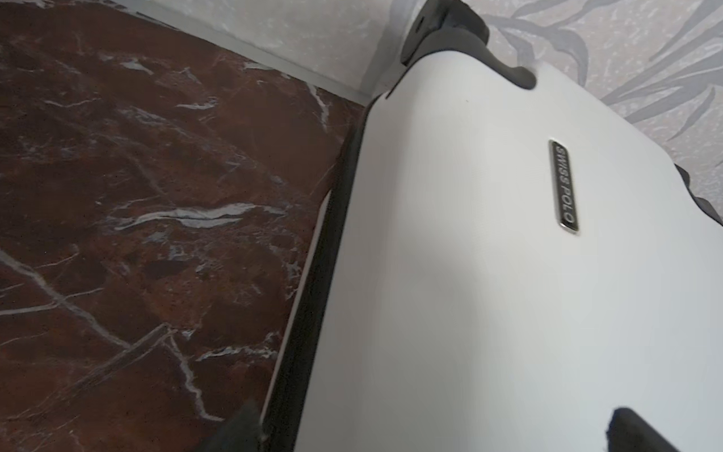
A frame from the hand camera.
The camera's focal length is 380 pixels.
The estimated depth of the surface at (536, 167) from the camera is 18.9 cm.
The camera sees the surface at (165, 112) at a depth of 38.8 cm.
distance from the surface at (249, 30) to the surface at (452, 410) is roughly 46.4 cm
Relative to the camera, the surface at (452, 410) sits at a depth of 12.6 cm.
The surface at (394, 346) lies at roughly 13.7 cm from the camera.
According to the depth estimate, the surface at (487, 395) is 13.0 cm from the camera.
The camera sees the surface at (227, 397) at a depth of 30.6 cm.
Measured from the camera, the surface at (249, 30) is 46.9 cm away.
